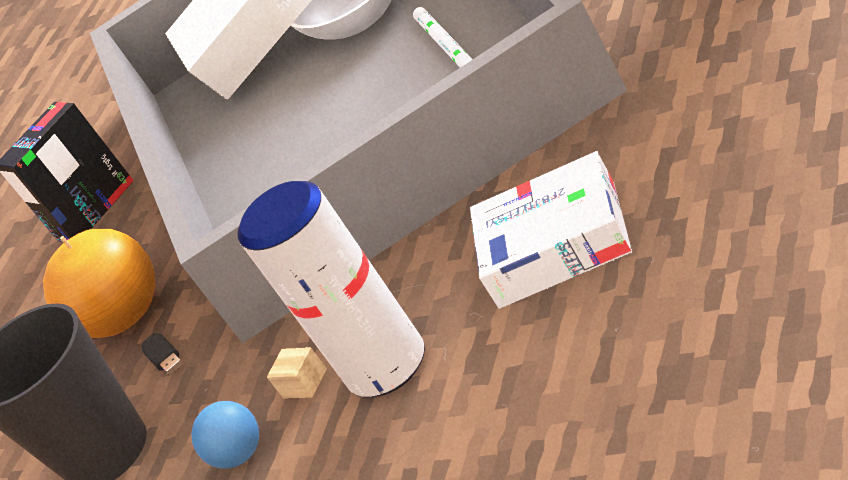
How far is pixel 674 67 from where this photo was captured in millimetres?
1068

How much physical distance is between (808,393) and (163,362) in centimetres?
45.5

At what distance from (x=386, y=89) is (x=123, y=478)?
0.358 m

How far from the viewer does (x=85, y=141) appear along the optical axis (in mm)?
1268

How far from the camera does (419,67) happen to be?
121.6 centimetres

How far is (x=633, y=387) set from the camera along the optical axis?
87.4 cm

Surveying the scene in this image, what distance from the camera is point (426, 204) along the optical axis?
1067 millimetres

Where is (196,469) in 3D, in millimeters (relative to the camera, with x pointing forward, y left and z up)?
(1000, 138, -139)

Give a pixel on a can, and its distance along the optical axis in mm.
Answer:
(331, 288), 913 mm

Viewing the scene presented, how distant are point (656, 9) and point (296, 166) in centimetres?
28.1

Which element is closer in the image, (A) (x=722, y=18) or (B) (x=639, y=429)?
(B) (x=639, y=429)

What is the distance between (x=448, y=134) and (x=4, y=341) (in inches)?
12.15

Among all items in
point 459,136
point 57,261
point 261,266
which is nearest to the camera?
point 261,266

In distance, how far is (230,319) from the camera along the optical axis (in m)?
1.061

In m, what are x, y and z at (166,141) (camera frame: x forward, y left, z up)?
(1.258, 0.196, 0.075)

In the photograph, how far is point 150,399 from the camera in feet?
3.531

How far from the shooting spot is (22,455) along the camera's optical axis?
1.100 meters

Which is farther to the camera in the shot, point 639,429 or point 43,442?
point 43,442

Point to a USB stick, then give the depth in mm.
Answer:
(161, 353), 1095 mm
